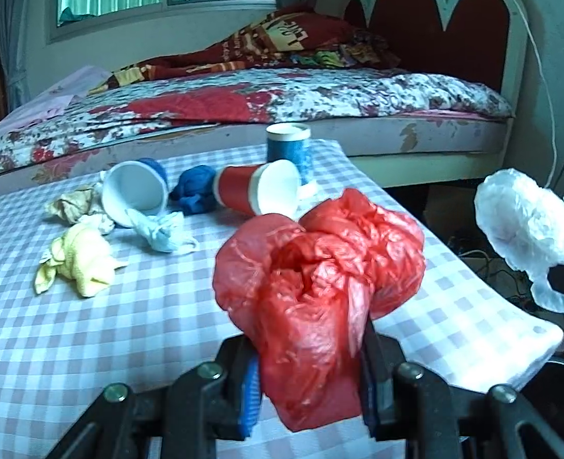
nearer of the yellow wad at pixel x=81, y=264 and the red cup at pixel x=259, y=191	The yellow wad
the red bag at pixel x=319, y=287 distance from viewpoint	9.4 cm
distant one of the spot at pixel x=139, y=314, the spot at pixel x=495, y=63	The spot at pixel x=495, y=63
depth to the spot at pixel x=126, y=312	24.3 cm
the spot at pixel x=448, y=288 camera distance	24.6 cm
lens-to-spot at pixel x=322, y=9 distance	171.5 cm
